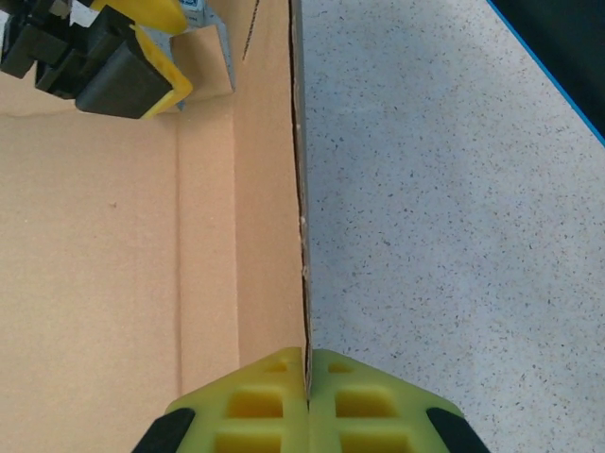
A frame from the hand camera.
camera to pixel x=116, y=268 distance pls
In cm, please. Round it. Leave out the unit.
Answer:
25
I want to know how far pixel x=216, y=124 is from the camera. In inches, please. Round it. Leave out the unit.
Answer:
11
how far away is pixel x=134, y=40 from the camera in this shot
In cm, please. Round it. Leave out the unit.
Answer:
20
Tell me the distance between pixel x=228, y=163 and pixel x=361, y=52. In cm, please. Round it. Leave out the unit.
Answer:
21
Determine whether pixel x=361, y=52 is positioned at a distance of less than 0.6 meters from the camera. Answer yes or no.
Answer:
yes
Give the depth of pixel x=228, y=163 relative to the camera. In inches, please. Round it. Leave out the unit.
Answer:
10
